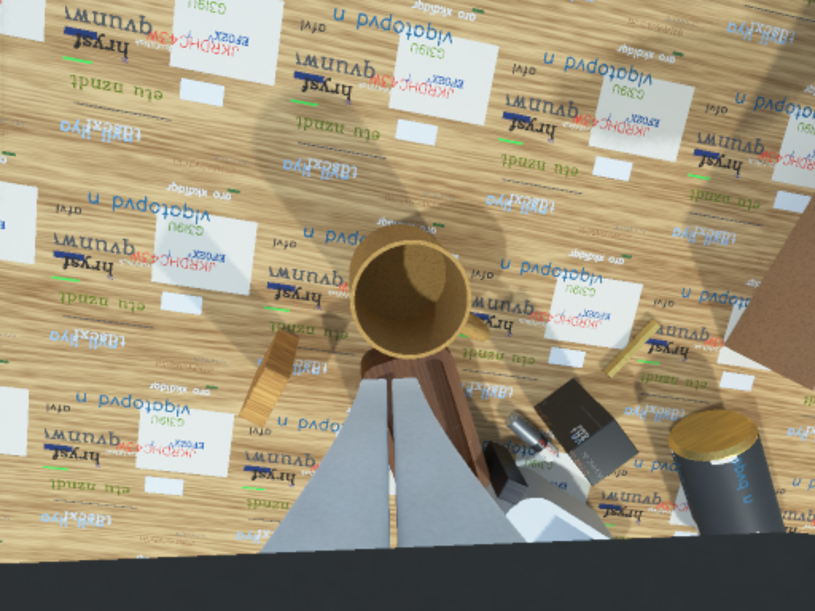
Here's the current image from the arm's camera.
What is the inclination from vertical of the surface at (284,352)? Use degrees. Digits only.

0

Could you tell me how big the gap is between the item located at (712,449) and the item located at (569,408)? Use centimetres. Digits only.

5.8

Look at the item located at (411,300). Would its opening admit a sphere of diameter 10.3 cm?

No

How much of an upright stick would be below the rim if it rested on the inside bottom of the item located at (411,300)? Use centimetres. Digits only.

8.3

